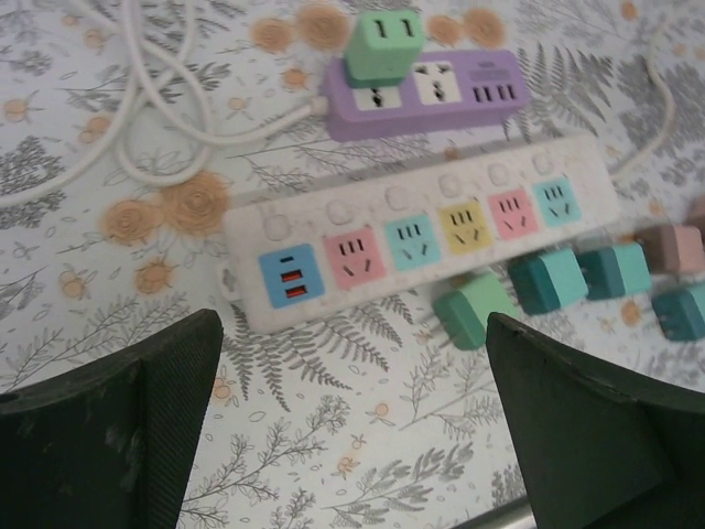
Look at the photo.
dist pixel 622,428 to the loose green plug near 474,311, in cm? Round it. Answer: ~23 cm
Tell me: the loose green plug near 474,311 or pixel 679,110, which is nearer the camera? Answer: the loose green plug near 474,311
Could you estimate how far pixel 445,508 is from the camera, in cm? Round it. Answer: ~29 cm
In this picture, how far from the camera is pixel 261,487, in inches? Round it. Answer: ~10 in
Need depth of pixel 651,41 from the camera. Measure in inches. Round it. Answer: ~17 in
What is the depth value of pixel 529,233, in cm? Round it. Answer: ~31 cm
